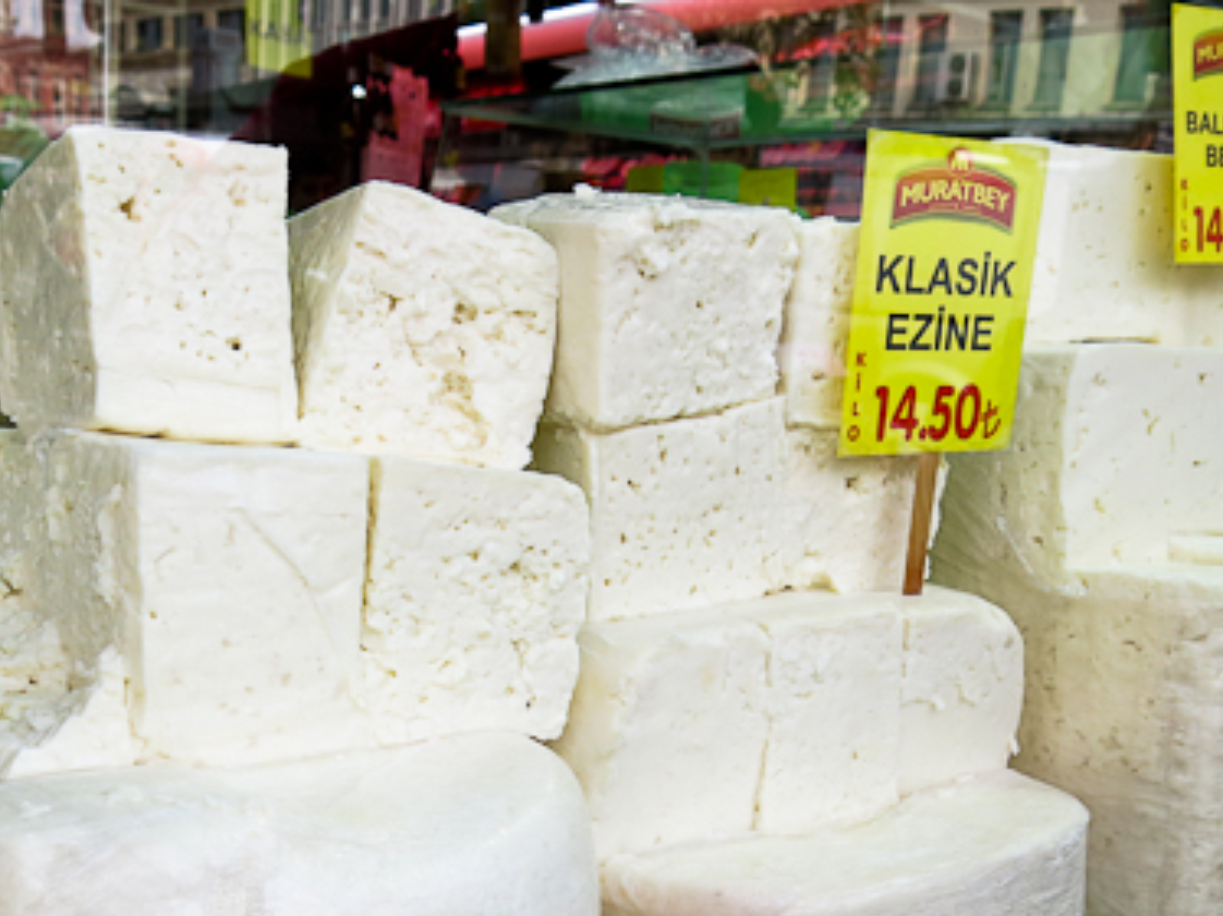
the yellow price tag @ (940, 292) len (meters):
0.14
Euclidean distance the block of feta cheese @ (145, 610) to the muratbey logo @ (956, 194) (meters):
0.42
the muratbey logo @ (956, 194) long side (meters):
0.05
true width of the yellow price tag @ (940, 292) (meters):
0.08
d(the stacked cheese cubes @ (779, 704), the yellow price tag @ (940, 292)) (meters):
0.20
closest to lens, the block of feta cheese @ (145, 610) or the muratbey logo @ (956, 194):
block of feta cheese
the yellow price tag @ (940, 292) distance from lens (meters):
1.01
